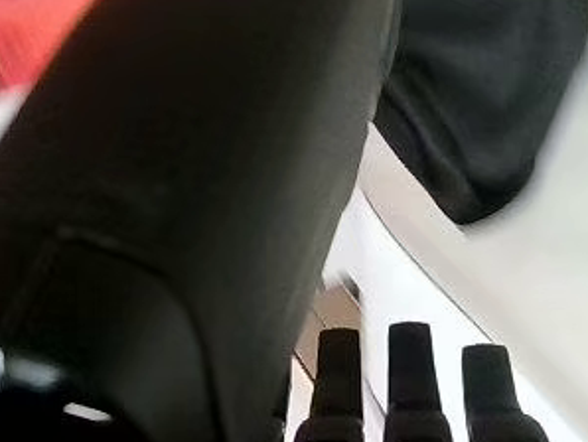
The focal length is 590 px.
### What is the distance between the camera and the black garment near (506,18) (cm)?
approximately 37.0 centimetres

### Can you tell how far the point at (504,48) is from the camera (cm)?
approximately 37.8 centimetres

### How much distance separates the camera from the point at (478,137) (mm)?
approximately 415 millimetres

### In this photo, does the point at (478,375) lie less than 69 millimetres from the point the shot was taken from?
no

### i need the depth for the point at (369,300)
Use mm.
approximately 851 millimetres

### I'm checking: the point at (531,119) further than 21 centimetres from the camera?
yes

